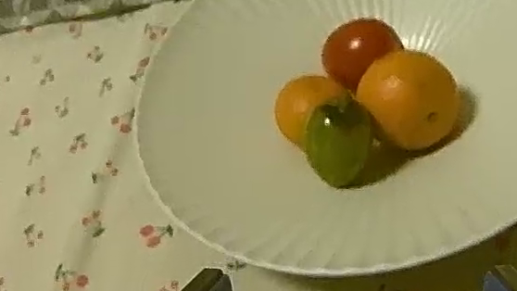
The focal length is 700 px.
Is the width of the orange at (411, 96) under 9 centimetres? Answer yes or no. yes
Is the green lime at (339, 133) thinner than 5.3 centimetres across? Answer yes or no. yes
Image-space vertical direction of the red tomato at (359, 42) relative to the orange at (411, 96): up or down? up
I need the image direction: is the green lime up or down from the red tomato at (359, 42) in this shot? down
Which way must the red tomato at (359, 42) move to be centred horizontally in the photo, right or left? left
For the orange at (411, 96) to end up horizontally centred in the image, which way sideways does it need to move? left
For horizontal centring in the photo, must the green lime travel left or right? left
